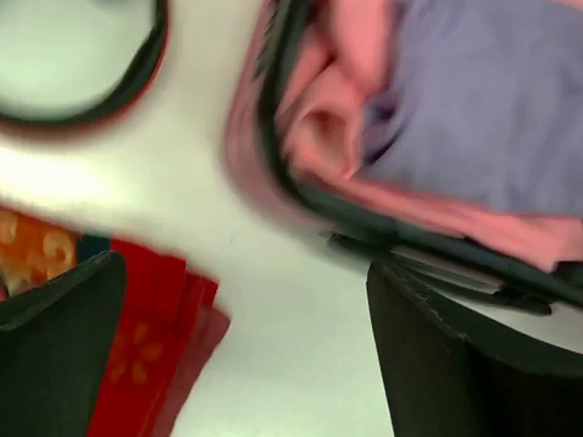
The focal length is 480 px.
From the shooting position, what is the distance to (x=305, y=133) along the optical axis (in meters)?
0.279

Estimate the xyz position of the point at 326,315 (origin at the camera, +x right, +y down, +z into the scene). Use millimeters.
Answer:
(29, 84, 418)

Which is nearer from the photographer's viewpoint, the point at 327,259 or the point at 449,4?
the point at 449,4

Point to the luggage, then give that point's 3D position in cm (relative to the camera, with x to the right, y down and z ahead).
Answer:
[275, 60], at (-1.0, -9.1, 27.5)

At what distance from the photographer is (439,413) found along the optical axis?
0.088 meters

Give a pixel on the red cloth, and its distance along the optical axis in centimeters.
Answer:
(137, 342), 30.8 centimeters

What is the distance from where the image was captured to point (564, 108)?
383 millimetres

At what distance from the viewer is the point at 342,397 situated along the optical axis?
42.3cm

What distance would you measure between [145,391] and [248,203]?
0.524 ft

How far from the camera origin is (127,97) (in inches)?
12.67

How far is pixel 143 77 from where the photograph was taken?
0.324 meters

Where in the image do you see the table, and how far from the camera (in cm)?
(244, 328), 38.5 cm

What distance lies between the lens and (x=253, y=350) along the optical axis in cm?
38.8

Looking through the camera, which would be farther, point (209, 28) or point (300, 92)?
point (209, 28)

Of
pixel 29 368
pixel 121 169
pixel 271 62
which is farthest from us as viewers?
pixel 121 169

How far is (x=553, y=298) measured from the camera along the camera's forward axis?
392 mm

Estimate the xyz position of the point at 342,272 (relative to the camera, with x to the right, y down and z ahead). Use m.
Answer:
(0.044, 0.048, 0.426)

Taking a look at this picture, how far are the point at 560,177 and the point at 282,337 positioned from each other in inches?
10.50

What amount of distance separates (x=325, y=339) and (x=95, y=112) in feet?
0.851

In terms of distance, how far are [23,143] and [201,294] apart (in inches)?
6.39
